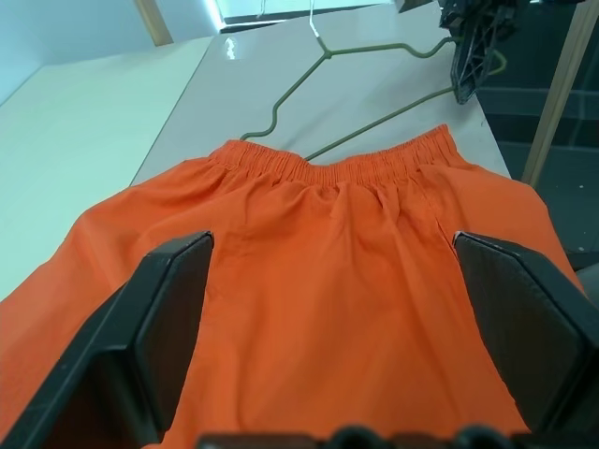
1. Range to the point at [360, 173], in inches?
12.1
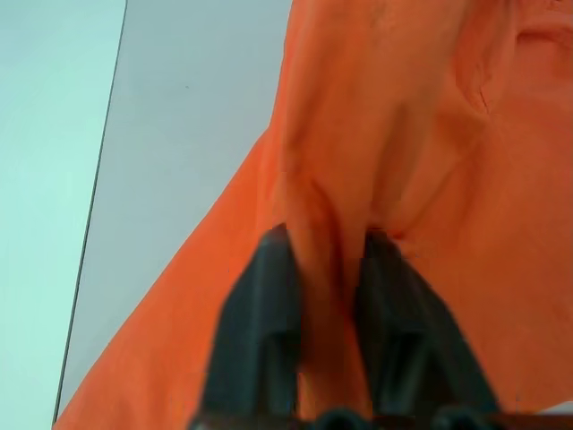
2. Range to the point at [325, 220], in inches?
2.8
